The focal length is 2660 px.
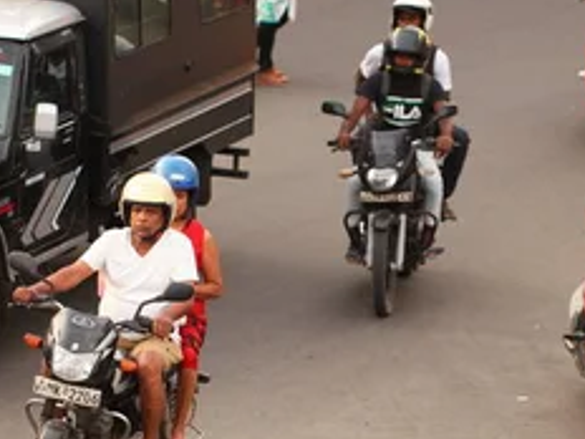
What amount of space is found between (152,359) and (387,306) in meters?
4.65

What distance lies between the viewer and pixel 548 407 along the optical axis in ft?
48.2

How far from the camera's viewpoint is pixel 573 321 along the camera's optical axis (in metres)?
15.0

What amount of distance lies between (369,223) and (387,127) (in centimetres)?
83

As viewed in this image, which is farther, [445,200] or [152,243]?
[445,200]

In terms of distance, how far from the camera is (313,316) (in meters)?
16.3

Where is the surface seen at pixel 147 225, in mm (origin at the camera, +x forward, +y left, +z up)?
(12068, 658, -28)

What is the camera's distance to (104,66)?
1586cm

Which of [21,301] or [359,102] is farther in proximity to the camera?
[359,102]

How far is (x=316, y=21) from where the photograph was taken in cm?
2644

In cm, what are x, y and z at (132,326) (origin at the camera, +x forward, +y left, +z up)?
(1204, 73, -49)

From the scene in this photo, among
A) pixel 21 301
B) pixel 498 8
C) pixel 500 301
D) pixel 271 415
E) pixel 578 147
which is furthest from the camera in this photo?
pixel 498 8

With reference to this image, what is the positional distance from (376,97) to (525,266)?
5.96ft

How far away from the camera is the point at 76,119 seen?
15.7 metres

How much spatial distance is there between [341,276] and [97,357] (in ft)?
19.8

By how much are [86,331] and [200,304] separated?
1.06 m

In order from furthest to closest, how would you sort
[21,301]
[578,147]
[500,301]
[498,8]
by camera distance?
[498,8], [578,147], [500,301], [21,301]

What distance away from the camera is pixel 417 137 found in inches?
658

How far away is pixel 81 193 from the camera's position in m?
15.8

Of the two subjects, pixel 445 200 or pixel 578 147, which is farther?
pixel 578 147

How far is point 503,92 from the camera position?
23531 millimetres

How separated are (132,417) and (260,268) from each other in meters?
5.51

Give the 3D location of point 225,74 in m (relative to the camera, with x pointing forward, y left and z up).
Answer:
(18.01, 0.45, 0.98)
